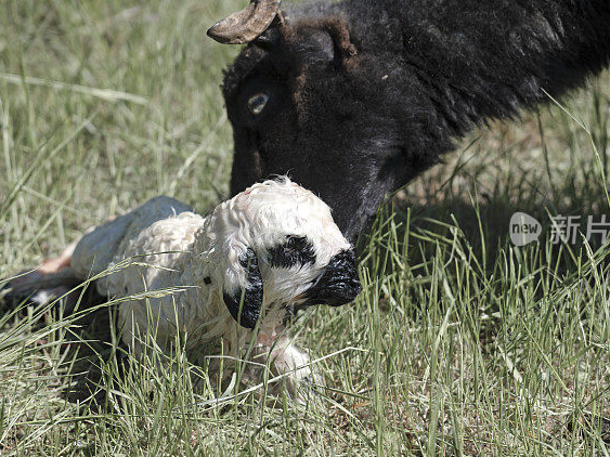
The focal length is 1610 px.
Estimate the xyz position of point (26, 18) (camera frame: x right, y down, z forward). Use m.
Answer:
(-1.99, -1.50, 11.49)

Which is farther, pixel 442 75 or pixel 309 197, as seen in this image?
pixel 442 75

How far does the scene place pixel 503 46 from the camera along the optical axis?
237 inches

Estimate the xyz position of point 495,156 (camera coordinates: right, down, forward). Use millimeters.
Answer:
(1169, -442, 9859)

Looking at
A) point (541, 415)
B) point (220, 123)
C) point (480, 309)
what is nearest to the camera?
point (541, 415)

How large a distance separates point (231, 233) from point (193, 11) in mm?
8102

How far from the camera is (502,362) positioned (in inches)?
216

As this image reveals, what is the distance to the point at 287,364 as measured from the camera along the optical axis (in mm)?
5133

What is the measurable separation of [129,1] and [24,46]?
1746 mm

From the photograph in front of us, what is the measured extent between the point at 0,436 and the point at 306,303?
3.02 feet

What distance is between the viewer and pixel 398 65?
600 centimetres

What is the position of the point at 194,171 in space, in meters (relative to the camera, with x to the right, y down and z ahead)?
(-0.61, -0.31, 8.82)

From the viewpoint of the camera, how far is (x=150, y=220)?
18.7 feet

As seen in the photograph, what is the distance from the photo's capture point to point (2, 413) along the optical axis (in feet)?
14.2

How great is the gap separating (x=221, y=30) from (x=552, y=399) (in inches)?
67.6

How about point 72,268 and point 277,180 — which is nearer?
point 277,180

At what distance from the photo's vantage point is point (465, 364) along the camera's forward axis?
17.9ft

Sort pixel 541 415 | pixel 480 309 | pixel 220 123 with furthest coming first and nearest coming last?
pixel 220 123, pixel 480 309, pixel 541 415

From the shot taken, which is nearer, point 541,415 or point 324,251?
point 324,251

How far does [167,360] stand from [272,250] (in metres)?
0.95

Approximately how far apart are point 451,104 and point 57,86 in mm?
3640

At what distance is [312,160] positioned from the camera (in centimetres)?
596

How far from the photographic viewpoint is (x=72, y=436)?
16.2ft
